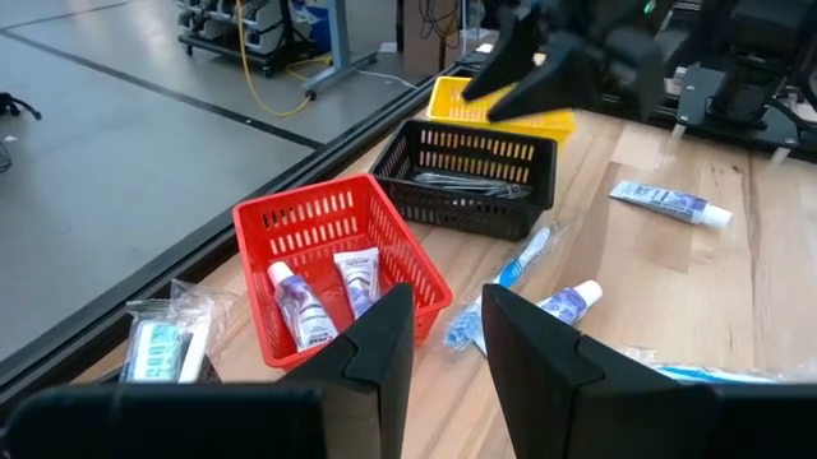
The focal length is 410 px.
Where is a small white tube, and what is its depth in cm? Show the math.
Position in the image: (355, 263)
Edge pixels: (344, 287), (378, 275)
Size in pixels = √((378 - 344)² + (287 - 275)²) = 36 px
Physical size ≈ 2.8 cm
Distance from the camera = focal length · physical size / size in pixels = 410 · 2.8 / 36 = 31.9 cm
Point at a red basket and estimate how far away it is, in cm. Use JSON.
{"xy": [324, 218], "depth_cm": 34.8}
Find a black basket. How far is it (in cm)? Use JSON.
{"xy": [432, 147], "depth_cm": 43.3}
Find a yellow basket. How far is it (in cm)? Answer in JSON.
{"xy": [538, 128], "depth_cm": 41.2}
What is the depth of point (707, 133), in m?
0.49
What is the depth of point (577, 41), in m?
0.28
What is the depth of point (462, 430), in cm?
24.6
